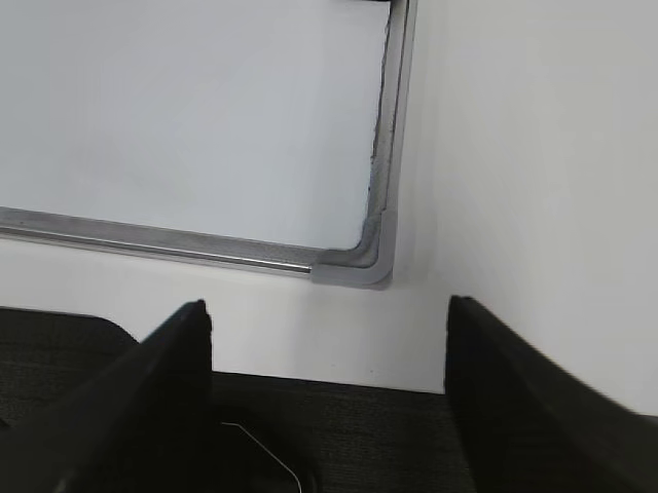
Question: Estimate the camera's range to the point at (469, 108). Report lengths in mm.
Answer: 352 millimetres

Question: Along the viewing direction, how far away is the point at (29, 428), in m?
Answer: 0.070 metres

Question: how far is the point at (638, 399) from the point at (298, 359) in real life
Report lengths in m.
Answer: 0.198 metres

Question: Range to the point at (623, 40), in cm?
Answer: 37.0 centimetres

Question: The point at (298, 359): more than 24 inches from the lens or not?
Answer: No

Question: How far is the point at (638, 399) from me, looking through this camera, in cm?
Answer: 29.3 centimetres

